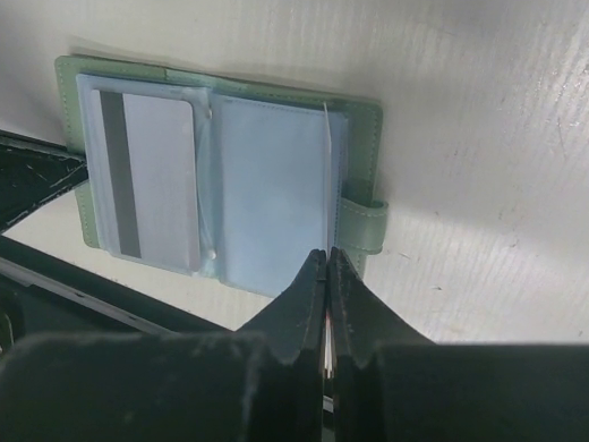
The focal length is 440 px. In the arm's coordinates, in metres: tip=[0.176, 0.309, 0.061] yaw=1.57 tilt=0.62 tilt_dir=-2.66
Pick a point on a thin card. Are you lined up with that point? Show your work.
Thin card: at (327, 172)
Where the gripper would land if lowered vertically: (360, 217)
Error right in the image ≈ -0.013 m
Error up in the image ≈ 0.019 m
Image right, in the arm's axes = (cos(yaw), sin(yaw)) = (cos(1.57), sin(1.57)) = (0.001, 1.000)
Image up, in the arm's axes = (-sin(yaw), cos(yaw)) = (-1.000, 0.001)
Move = error right × image right + error up × image up = -0.013 × (0.001, 1.000) + 0.019 × (-1.000, 0.001) = (-0.019, -0.013) m
Goal = tip + move = (0.176, 0.309) + (-0.019, -0.013) = (0.157, 0.296) m
Length of the move = √((-0.019)² + (-0.013)²) = 0.023 m
Lined up (within 0.02 m)? 0.023 ≥ 0.02, so no
